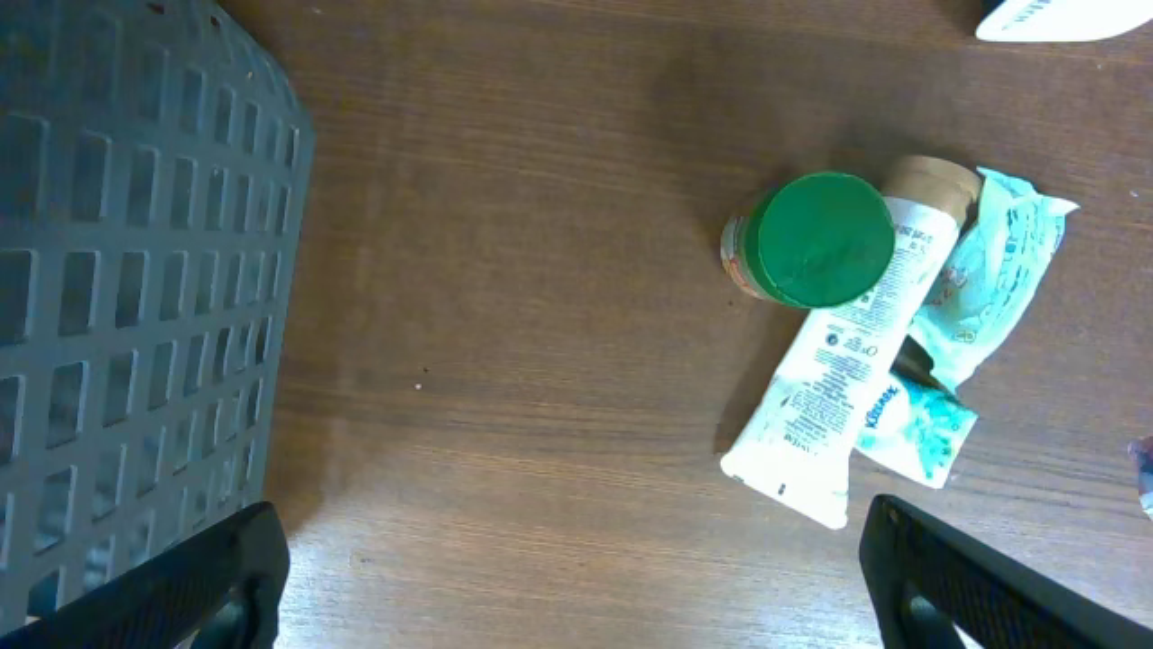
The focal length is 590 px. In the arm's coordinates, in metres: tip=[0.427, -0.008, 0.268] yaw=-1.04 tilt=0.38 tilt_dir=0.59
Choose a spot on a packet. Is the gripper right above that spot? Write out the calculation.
Packet: at (982, 291)
Spot straight below the gripper: (588, 347)
Error right in the image ~ 0.218 m
Error up in the image ~ 0.039 m
Image right, in the arm's axes = (cos(yaw), sin(yaw)) = (cos(-1.04), sin(-1.04)) = (0.506, -0.862)
Image up, in the arm's axes = (-sin(yaw), cos(yaw)) = (0.862, 0.506)
Move = error right * image right + error up * image up = 0.218 * (0.506, -0.862) + 0.039 * (0.862, 0.506) = (0.144, -0.168) m
Target = tip + move = (0.427, -0.008) + (0.144, -0.168) = (0.571, -0.176) m
Length of the move = sqrt(0.144**2 + (-0.168)**2) = 0.221 m
Lined up (within 0.02 m)? 0.221 >= 0.02, so no
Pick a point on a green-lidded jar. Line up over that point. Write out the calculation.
Green-lidded jar: at (806, 249)
Spot straight below the gripper: (588, 347)
Error right in the image ~ 0.105 m
Error up in the image ~ 0.058 m
Image right, in the arm's axes = (cos(yaw), sin(yaw)) = (cos(-1.04), sin(-1.04)) = (0.506, -0.862)
Image up, in the arm's axes = (-sin(yaw), cos(yaw)) = (0.862, 0.506)
Move = error right * image right + error up * image up = 0.105 * (0.506, -0.862) + 0.058 * (0.862, 0.506) = (0.103, -0.061) m
Target = tip + move = (0.427, -0.008) + (0.103, -0.061) = (0.530, -0.069) m
Length of the move = sqrt(0.103**2 + (-0.061)**2) = 0.120 m
Lined up before moving (within 0.02 m)? 0.120 >= 0.02, so no
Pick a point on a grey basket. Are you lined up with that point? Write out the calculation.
Grey basket: at (157, 137)
Spot straight below the gripper: (588, 347)
Error right in the image ~ -0.151 m
Error up in the image ~ 0.090 m
Image right, in the arm's axes = (cos(yaw), sin(yaw)) = (cos(-1.04), sin(-1.04)) = (0.506, -0.862)
Image up, in the arm's axes = (-sin(yaw), cos(yaw)) = (0.862, 0.506)
Move = error right * image right + error up * image up = -0.151 * (0.506, -0.862) + 0.090 * (0.862, 0.506) = (0.001, 0.176) m
Target = tip + move = (0.427, -0.008) + (0.001, 0.176) = (0.428, 0.168) m
Length of the move = sqrt(0.001**2 + 0.176**2) = 0.176 m
Lined up (within 0.02 m)? 0.176 >= 0.02, so no
